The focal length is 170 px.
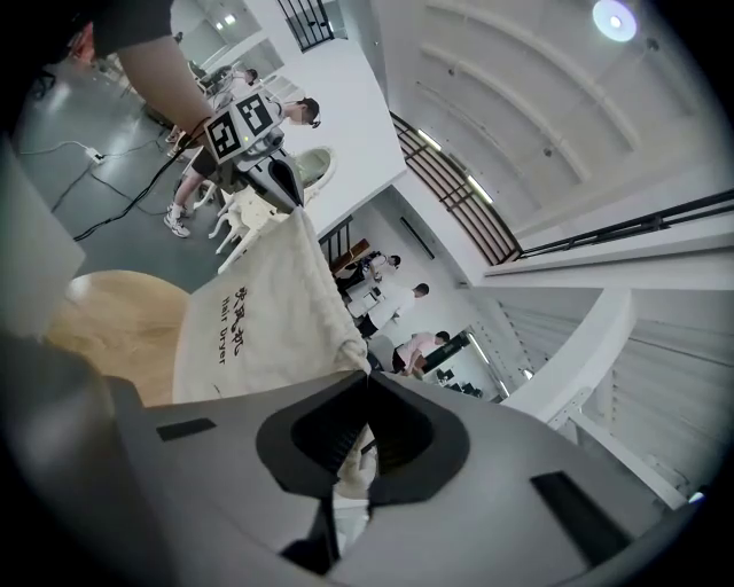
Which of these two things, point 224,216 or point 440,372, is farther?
point 440,372

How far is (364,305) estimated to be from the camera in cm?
403.7

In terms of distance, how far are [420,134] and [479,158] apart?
2676 millimetres

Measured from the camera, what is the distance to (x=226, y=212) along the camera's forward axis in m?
1.700

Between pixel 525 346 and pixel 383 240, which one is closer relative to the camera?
pixel 525 346

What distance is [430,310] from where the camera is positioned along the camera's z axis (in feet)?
13.308

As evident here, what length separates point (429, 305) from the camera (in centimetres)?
405.2

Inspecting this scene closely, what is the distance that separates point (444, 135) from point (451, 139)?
1.007ft

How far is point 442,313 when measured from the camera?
4036 mm

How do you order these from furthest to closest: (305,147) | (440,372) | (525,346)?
(440,372)
(525,346)
(305,147)

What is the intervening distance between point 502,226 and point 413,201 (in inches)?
72.12

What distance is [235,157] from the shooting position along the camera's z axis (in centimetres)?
17.1

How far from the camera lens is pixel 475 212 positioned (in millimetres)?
2896

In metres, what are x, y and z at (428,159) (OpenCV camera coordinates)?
(1.190, -2.607, 2.998)

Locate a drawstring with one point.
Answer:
(366, 369)

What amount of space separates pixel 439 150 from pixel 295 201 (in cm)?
415.0

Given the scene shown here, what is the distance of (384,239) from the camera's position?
4.041m

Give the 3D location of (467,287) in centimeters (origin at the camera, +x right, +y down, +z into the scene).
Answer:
(215.3, -0.4, 356.8)
